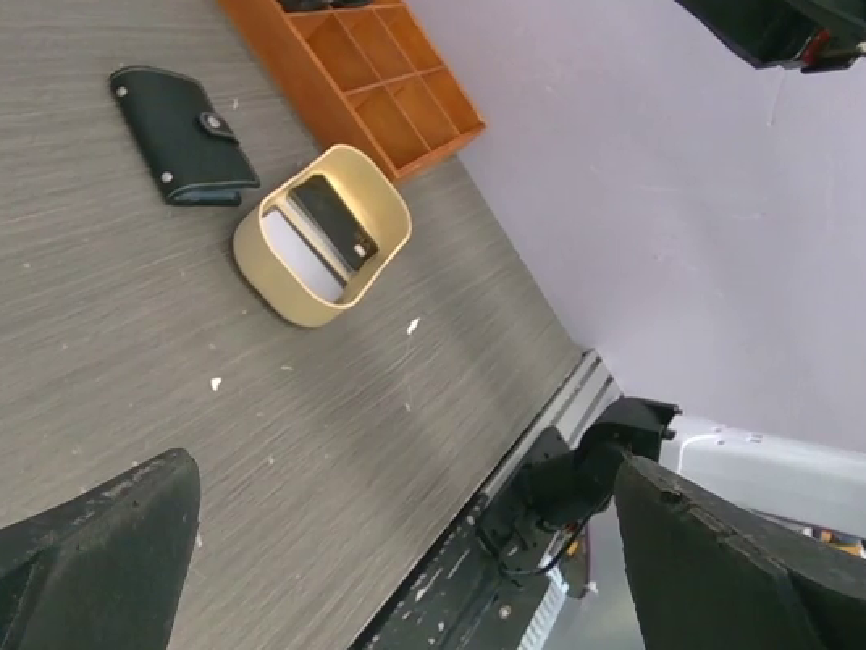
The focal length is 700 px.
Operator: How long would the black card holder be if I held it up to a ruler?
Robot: It measures roughly 11.4 cm.
